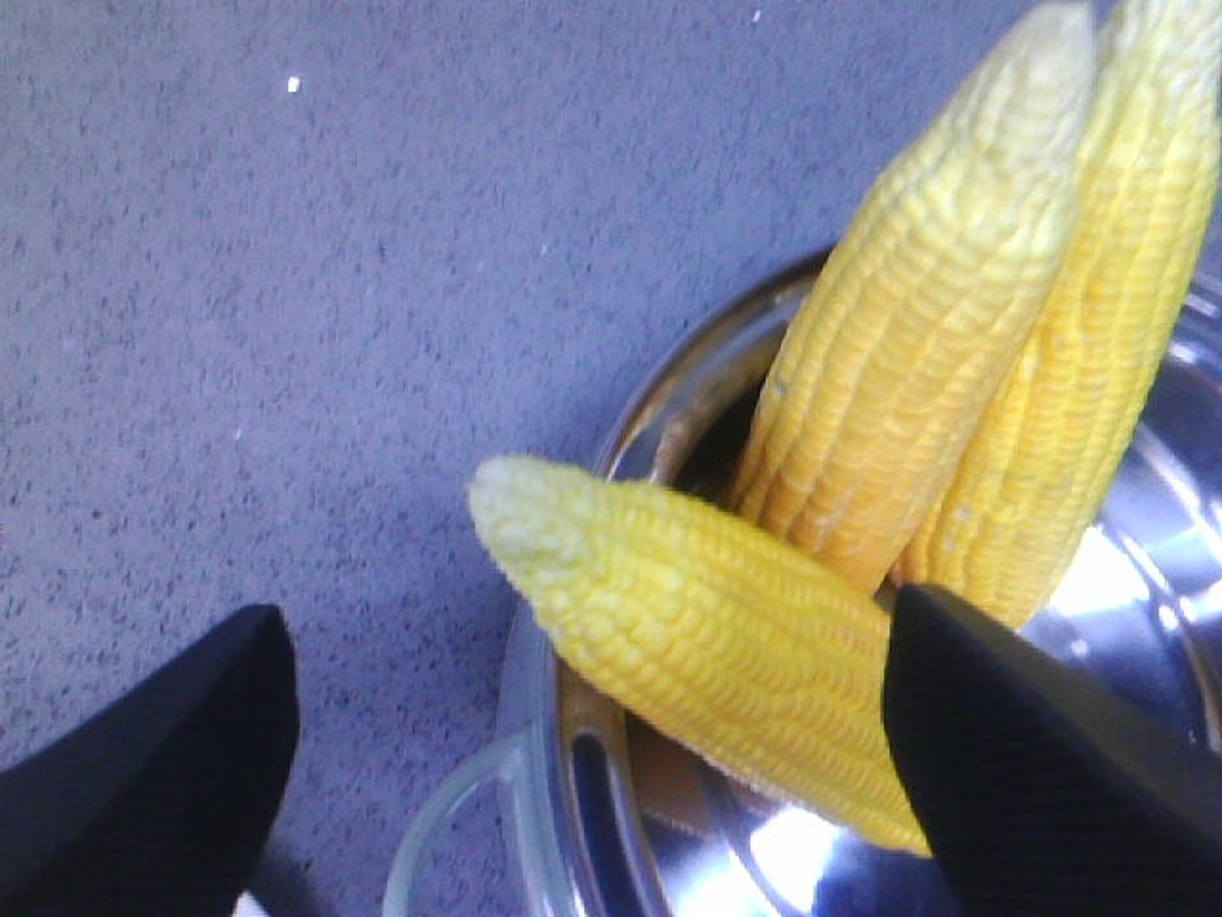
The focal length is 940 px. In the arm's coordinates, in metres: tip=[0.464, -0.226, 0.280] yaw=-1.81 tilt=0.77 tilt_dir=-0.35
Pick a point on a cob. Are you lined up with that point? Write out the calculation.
Cob: pixel (905, 335)
Spot straight below the gripper: (539, 708)
Error right in the image ≈ 0.069 m
Error up in the image ≈ 0.068 m
Image right, in the arm's axes = (cos(yaw), sin(yaw)) = (cos(-1.81), sin(-1.81)) = (-0.237, -0.972)
Image up, in the arm's axes = (-sin(yaw), cos(yaw)) = (0.972, -0.237)
Move = error right × image right + error up × image up = 0.069 × (-0.237, -0.972) + 0.068 × (0.972, -0.237) = (0.050, -0.083) m
Target = tip + move = (0.464, -0.226) + (0.050, -0.083) = (0.514, -0.309) m
Length of the move = √(0.050² + (-0.083)²) = 0.097 m
Lined up (within 0.02 m)? 0.097 ≥ 0.02, so no
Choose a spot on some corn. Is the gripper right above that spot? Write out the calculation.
Corn: pixel (676, 606)
Spot straight below the gripper: (539, 708)
Error right in the image ≈ 0.022 m
Error up in the image ≈ 0.015 m
Image right, in the arm's axes = (cos(yaw), sin(yaw)) = (cos(-1.81), sin(-1.81)) = (-0.237, -0.972)
Image up, in the arm's axes = (-sin(yaw), cos(yaw)) = (0.972, -0.237)
Move = error right × image right + error up × image up = 0.022 × (-0.237, -0.972) + 0.015 × (0.972, -0.237) = (0.009, -0.025) m
Target = tip + move = (0.464, -0.226) + (0.009, -0.025) = (0.473, -0.251) m
Length of the move = √(0.009² + (-0.025)²) = 0.027 m
Lined up (within 0.02 m)? 0.027 ≥ 0.02, so no
